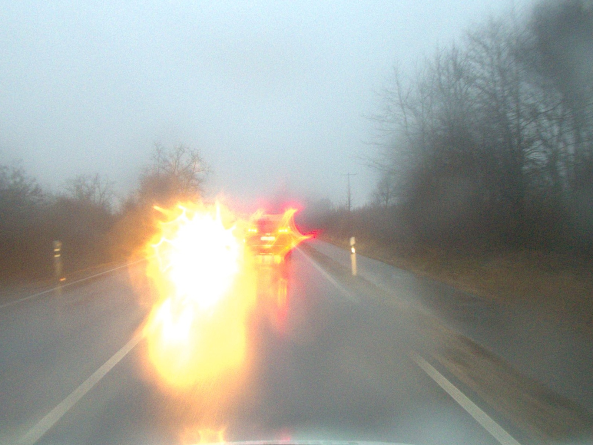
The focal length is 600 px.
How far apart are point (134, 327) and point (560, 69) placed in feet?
47.6

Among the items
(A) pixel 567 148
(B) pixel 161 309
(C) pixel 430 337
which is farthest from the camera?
(A) pixel 567 148

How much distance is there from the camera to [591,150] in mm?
22605

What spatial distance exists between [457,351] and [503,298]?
21.7 feet

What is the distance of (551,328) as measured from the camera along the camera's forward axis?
393 inches

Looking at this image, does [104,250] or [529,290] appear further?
[104,250]

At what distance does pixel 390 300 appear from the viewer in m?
12.7

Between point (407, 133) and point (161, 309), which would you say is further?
point (407, 133)

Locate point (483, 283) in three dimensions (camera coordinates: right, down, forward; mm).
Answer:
(5051, 1564, 16322)

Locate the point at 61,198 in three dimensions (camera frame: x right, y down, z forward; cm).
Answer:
(-1235, -120, 3110)

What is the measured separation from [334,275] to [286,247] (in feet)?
13.2

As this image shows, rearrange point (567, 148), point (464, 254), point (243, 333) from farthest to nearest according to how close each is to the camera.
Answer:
point (567, 148) > point (464, 254) > point (243, 333)

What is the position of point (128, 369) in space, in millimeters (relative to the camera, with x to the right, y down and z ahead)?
(-1851, 1539, 6550)

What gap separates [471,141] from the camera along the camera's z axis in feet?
82.2

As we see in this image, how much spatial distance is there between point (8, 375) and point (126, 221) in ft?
112

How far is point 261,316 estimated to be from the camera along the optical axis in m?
20.6

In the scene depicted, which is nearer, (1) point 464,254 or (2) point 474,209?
(1) point 464,254

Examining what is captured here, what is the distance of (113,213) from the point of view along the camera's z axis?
36.2m

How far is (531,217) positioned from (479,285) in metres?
15.2

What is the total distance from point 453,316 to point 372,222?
30813 millimetres

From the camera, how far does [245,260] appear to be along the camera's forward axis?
20826 mm

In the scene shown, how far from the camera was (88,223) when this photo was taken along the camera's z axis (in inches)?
1260

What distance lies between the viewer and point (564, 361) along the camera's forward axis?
7.69 m
